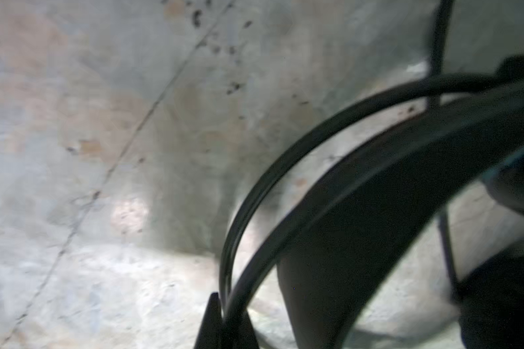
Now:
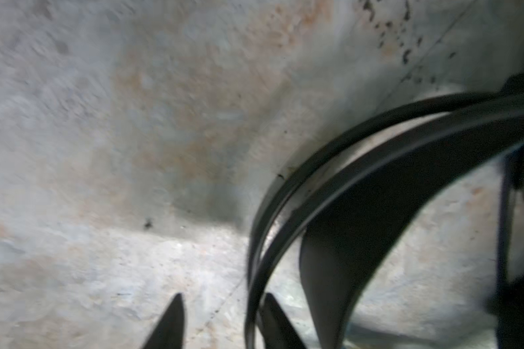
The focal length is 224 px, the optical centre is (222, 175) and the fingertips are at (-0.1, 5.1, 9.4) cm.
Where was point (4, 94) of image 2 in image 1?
out of view
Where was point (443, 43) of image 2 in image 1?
[235, 8]
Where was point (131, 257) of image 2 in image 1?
out of view
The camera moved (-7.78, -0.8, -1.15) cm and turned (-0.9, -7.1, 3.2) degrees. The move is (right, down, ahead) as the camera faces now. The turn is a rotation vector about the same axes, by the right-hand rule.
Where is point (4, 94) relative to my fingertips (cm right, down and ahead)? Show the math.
In image 1: out of view, so can't triangulate
Estimated depth ≈ 9.5 cm
Right of the camera = (x − centre x) × depth / focal length = (4 − 222) × 9.5 / 224 = -9.2 cm
Down from the camera = (y − centre y) × depth / focal length = (94 − 175) × 9.5 / 224 = -3.4 cm
From the fingertips = (right, down, depth) − fingertips = (-9.2, -3.4, 9.5) − (-0.1, 5.1, 9.4) = (-9.1, -8.5, 0.1) cm
Between the fingers? no
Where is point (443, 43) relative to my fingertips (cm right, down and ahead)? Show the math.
In image 1: (235, 8)
Lens distortion: small
Corrected for the turn = (235, 8) rotated by (0.9, 7.1, -3.2) degrees = (254, -1)
Disparity in x = 254 − 443 = -189 px
Pixels from centre = 254 − 222 = 32 px
Depth = (focal length × move right − pixels from centre × move ahead) / disparity = (224 × (-7.78) − 32 × (-1.15)) / (-189) = (-1742.72 − (-36.8)) / (-189) = -1705.92 / (-189) = 9.0 cm
Right of the camera ≈ 8.9 cm
Down from the camera ≈ -5.0 cm
From the fingertips = (right, down, depth) − fingertips = (8.9, -5.0, 9.0) − (-0.1, 5.1, 9.4) = (9.0, -10.1, -0.4) cm
Between the fingers? no
